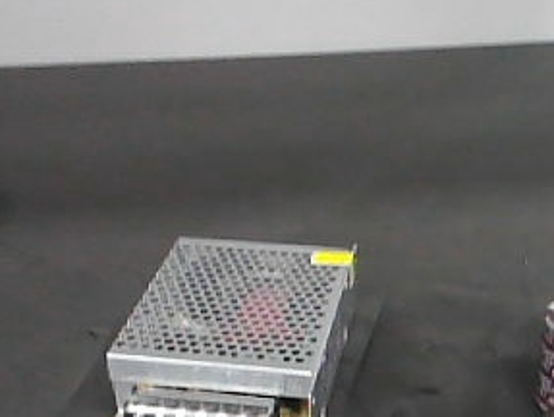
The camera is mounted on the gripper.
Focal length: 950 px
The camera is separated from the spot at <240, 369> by 426 mm.
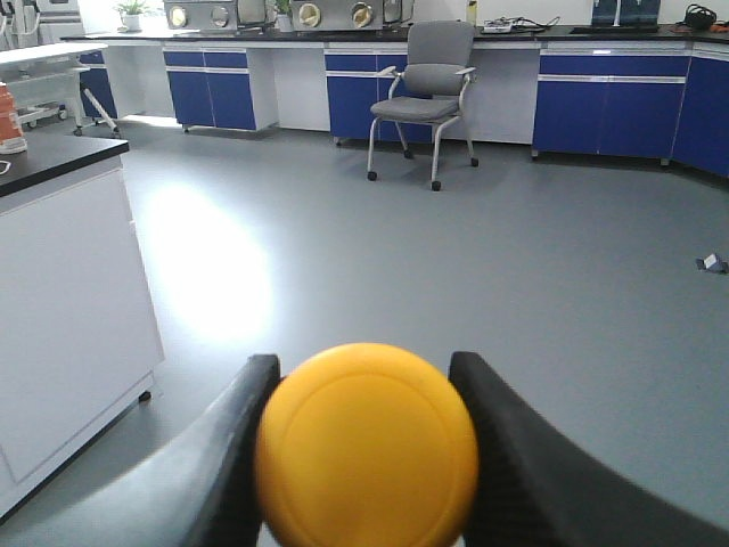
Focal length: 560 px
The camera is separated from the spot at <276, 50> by 4409 mm.
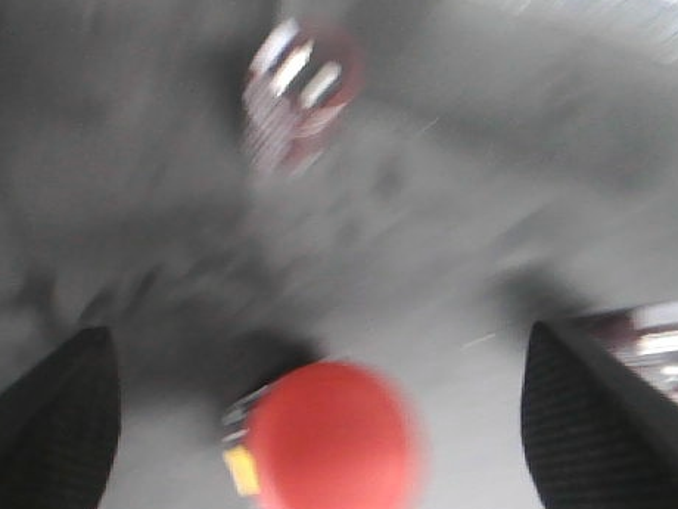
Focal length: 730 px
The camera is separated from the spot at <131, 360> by 231 mm.
